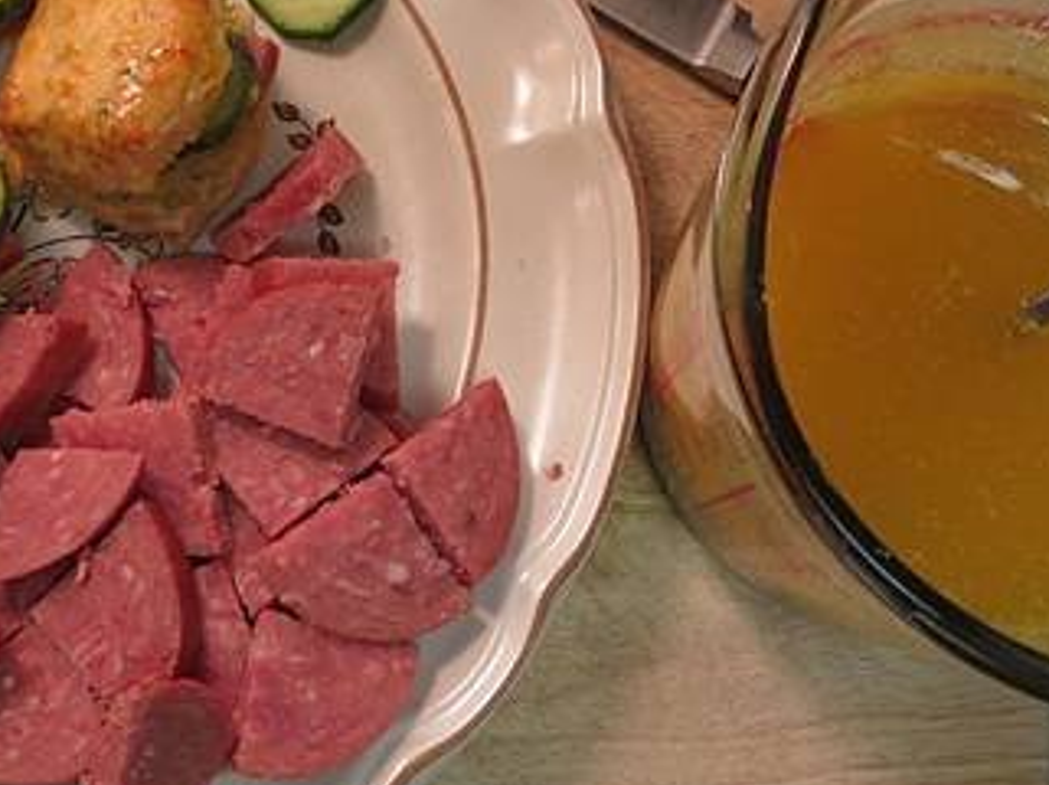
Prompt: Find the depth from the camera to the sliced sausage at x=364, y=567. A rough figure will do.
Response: 512mm

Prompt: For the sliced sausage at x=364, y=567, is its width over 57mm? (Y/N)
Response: N

